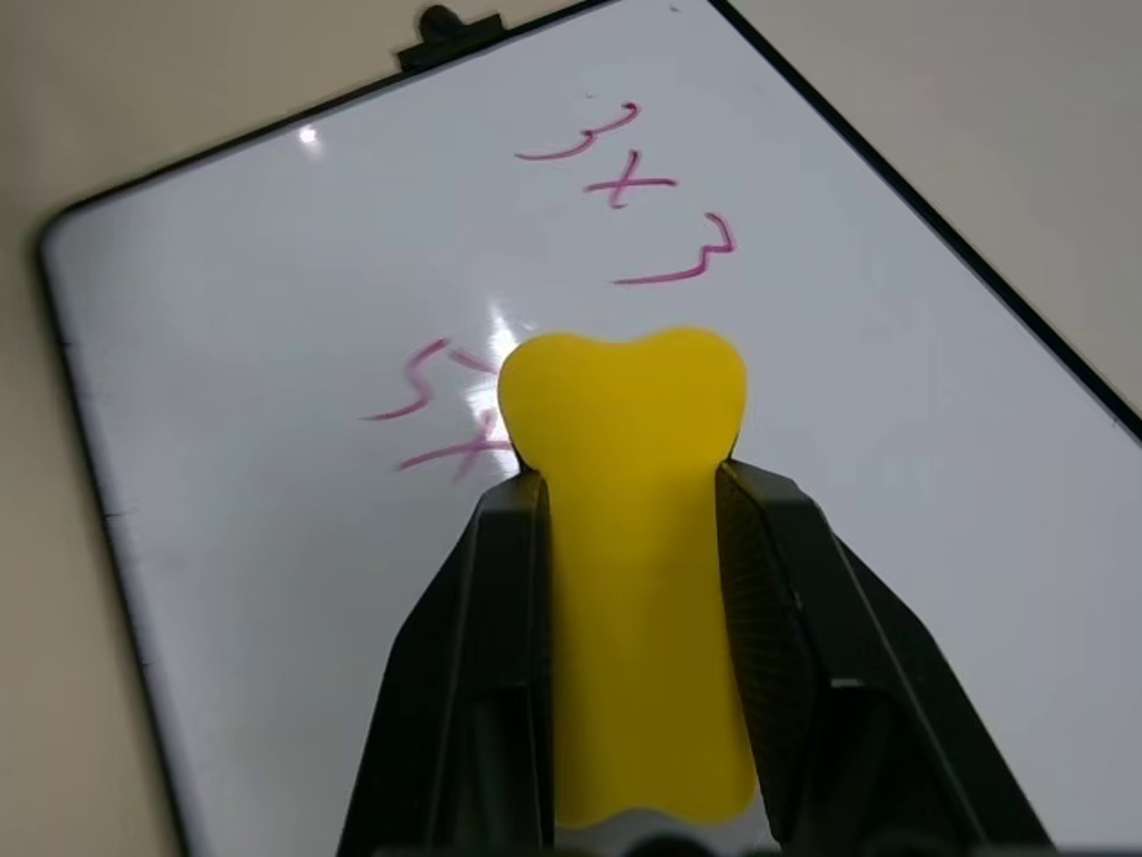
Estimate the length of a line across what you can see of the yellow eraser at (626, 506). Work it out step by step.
Physical size ~ 6.3 cm
Edge pixels: (620, 342), (638, 808)
Size in the image = sqrt((638 - 620)**2 + (808 - 342)**2) = 466 px
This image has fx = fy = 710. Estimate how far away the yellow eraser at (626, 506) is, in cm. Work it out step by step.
Depth = focal length * physical size / size in the image = 710 * 6.3 / 466 = 9.6 cm
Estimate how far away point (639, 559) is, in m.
0.093
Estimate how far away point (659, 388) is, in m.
0.105
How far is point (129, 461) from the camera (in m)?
0.162
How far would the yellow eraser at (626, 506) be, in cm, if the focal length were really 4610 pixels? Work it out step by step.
Depth = focal length * physical size / size in the image = 4610 * 6.3 / 466 = 62.3 cm
